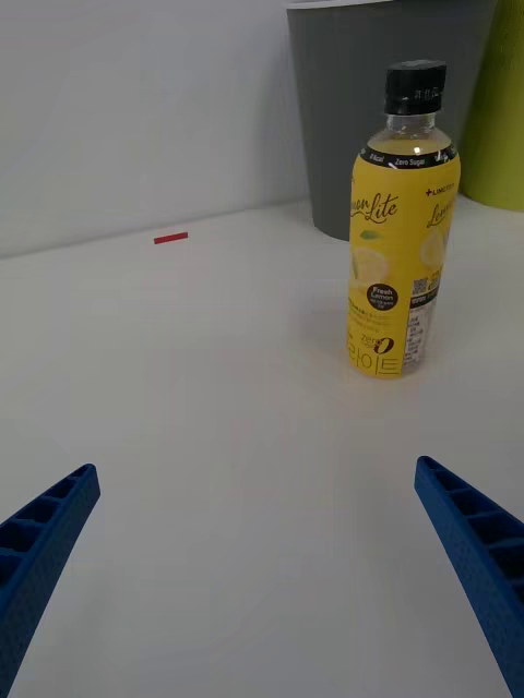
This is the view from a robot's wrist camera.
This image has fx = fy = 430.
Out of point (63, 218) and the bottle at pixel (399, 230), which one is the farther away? point (63, 218)
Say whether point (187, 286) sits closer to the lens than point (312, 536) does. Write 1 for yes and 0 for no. 0
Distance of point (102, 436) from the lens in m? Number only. 0.321
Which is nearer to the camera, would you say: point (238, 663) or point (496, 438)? point (238, 663)
